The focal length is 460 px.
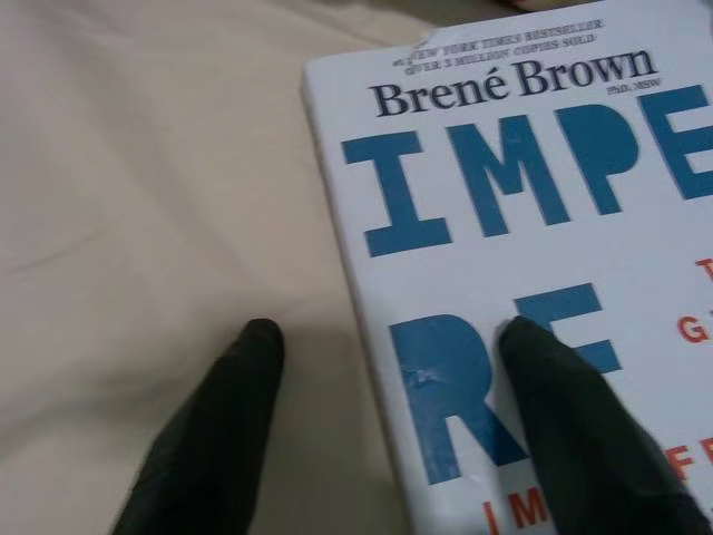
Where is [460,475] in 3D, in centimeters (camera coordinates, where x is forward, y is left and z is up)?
(10.0, -2.2, -4.6)

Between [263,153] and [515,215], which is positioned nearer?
[515,215]

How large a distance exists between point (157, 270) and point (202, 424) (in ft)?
0.244

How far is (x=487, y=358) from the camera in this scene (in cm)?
10.4

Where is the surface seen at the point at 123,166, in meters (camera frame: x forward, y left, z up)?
(0.147, 0.078, 0.034)

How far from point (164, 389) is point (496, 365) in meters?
0.085

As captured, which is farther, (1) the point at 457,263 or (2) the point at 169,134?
(2) the point at 169,134

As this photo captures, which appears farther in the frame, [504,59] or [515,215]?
[504,59]

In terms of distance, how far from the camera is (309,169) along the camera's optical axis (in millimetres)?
148

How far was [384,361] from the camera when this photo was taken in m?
0.112

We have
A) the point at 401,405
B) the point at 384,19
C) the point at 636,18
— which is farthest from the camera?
the point at 384,19

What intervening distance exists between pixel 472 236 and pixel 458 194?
0.042 feet

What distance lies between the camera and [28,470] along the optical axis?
0.109 meters

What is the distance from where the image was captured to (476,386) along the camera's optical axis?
0.103 m

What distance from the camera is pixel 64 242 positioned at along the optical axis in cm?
13.4

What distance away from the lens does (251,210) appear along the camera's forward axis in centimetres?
14.1

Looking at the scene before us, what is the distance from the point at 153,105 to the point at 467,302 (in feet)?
0.422

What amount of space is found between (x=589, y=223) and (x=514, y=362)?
5.2 centimetres

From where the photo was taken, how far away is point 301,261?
134 millimetres

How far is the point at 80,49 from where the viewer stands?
6.55 inches

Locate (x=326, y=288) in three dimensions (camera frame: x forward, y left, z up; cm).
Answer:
(13.0, 1.0, -0.6)

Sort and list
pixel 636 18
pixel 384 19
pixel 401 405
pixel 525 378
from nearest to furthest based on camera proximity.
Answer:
1. pixel 525 378
2. pixel 401 405
3. pixel 636 18
4. pixel 384 19

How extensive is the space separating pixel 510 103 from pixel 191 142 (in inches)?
4.09
